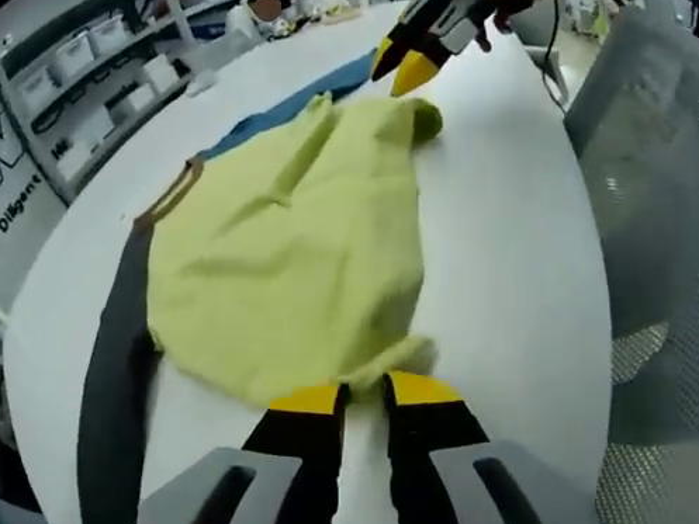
Give the depth of the round white table at (528,270) relative to the camera. Measure in cm. Number only.

16.4

Which of the two, the yellow garment at (291,240) or the brown collar at (169,191), is further from the camera?

brown collar

Which is the more distant of the point at (522,283) and the point at (246,207)?

point at (246,207)

From where the camera sits, does the point at (525,388) lie nearer than the point at (165,280)? (Y/N)

Y

